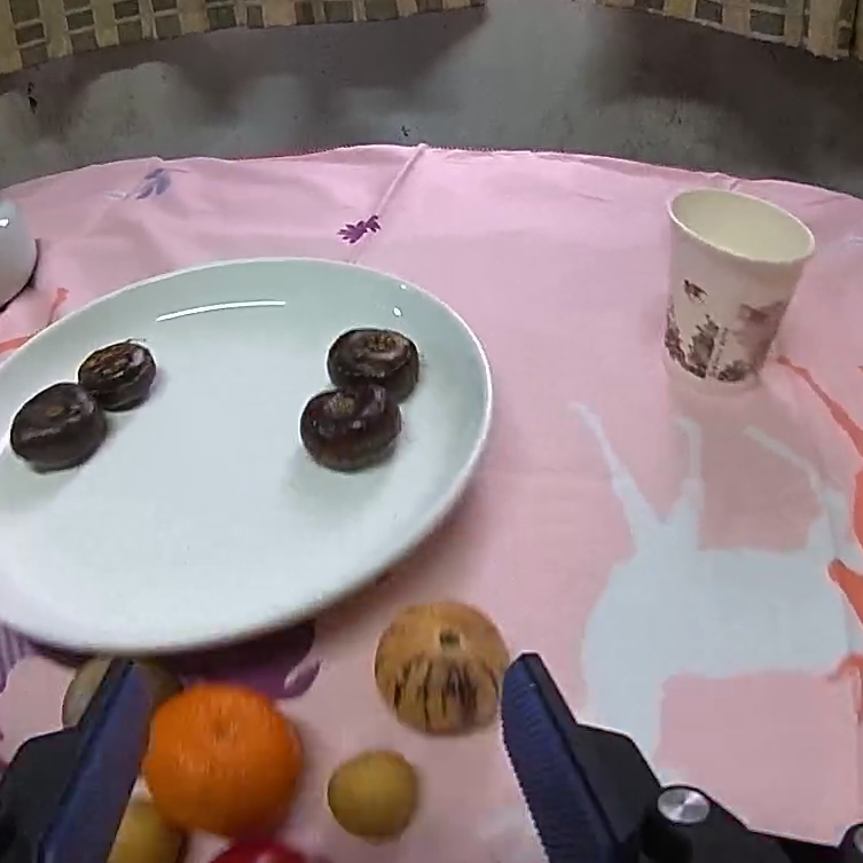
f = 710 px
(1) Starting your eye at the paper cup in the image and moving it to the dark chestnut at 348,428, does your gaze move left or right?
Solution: left
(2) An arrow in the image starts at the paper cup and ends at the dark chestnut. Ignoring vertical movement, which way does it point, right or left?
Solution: left
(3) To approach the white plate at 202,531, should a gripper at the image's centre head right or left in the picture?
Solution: left
